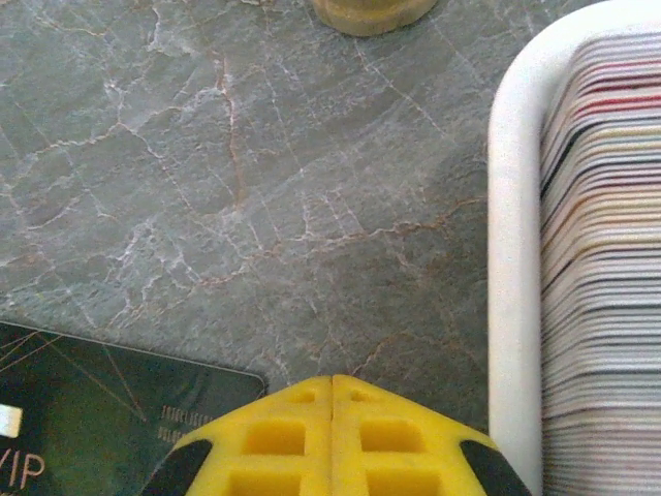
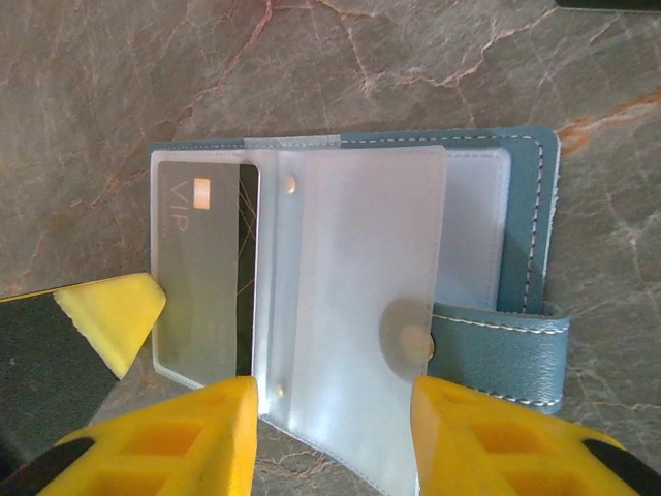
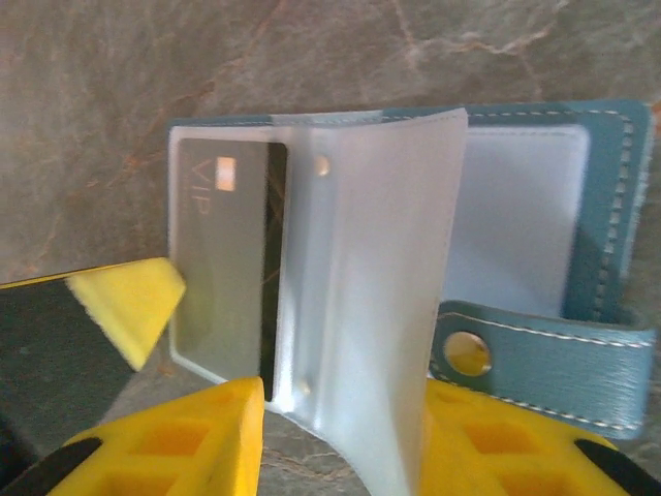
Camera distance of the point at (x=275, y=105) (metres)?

0.138 meters.

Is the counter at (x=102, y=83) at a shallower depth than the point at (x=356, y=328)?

no

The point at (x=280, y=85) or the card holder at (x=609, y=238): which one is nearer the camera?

The card holder at (x=609, y=238), by the look of it.

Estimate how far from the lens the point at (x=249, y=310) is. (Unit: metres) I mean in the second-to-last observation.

0.139 meters from the camera.

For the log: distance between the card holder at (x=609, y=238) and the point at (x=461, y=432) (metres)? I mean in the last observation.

Just about 0.049 meters.

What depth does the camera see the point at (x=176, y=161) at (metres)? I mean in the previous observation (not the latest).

Around 0.154 meters.

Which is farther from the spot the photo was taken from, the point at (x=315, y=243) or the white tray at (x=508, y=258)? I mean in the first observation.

I'd go with the point at (x=315, y=243).

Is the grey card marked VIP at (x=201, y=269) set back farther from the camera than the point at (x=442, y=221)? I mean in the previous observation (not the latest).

yes

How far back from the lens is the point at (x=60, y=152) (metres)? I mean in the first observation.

Somewhere near 0.118 meters.

